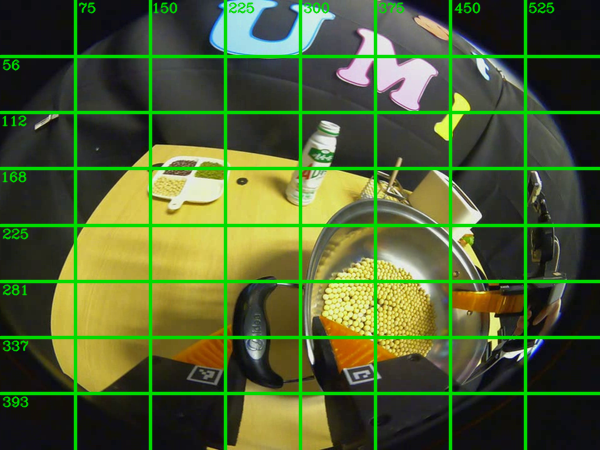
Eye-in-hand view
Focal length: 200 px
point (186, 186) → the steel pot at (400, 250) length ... 0.40 metres
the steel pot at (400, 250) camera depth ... 0.26 metres
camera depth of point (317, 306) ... 0.18 metres
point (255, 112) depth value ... 0.47 metres
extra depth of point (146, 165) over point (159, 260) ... 0.13 metres
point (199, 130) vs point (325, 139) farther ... point (199, 130)
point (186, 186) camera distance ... 0.34 metres
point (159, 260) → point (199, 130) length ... 0.44 metres
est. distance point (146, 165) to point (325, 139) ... 0.43 metres
